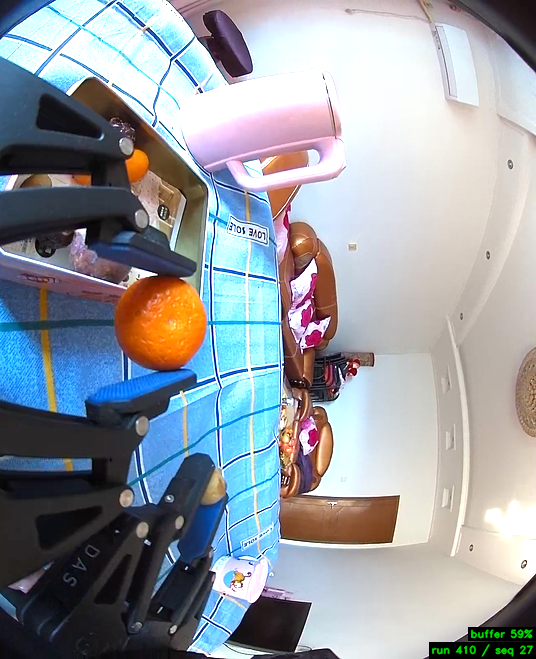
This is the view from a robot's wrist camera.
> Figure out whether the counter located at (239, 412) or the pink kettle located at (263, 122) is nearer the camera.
The pink kettle.
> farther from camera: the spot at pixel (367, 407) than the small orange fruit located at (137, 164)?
Yes.
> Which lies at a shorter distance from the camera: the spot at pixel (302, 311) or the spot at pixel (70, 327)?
The spot at pixel (70, 327).
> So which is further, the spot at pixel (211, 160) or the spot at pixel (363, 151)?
The spot at pixel (363, 151).
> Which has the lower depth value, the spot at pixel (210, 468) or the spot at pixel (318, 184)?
The spot at pixel (210, 468).
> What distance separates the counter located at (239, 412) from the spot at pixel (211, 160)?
About 39.0 cm.
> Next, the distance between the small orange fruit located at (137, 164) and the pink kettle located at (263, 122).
About 19.1 cm.
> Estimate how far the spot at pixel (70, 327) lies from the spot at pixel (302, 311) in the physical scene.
About 251.8 cm.
